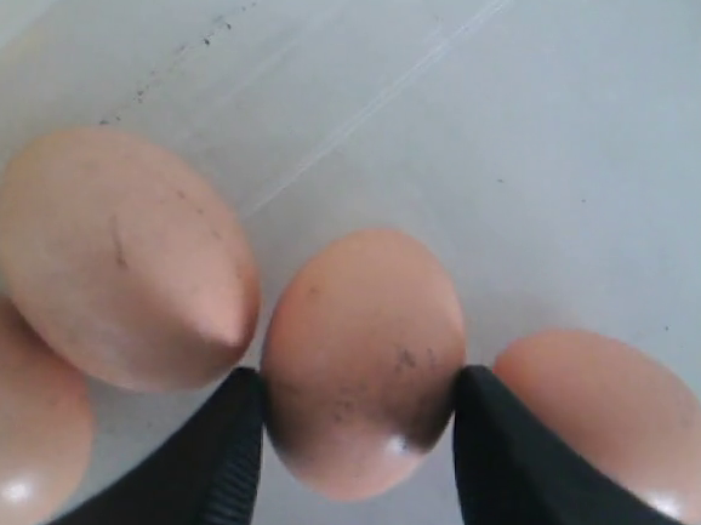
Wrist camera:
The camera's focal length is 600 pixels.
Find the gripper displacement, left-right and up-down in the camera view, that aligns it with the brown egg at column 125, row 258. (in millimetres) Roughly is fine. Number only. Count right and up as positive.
-41, +34
